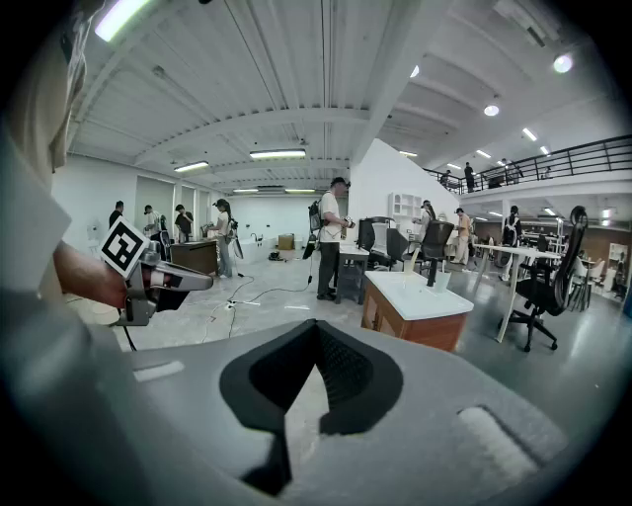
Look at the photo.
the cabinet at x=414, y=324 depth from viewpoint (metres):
0.51
